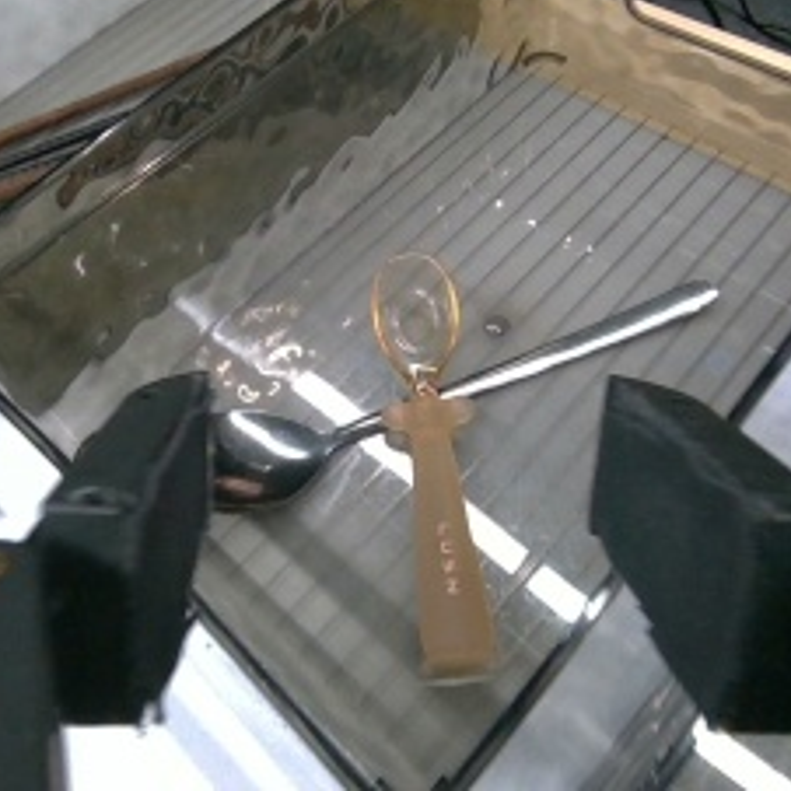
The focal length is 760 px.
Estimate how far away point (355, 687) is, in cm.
20.1
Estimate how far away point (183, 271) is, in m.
0.261
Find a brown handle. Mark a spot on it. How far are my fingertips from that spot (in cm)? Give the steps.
Where the fingertips would meet: at (388, 416), depth: about 11.2 cm
Brown handle: at (460, 645), depth: about 19.3 cm
Forward = object depth - fingertip depth = 19.3 - 11.2 = 8.1 cm
Right of the fingertips: about 2.5 cm
Down from the fingertips: about 6.3 cm
Distance = sqrt(forward^2 + right^2 + down^2) = sqrt(8.1^2 + 2.5^2 + 6.3^2) = 10.6 cm
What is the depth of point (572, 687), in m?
0.194
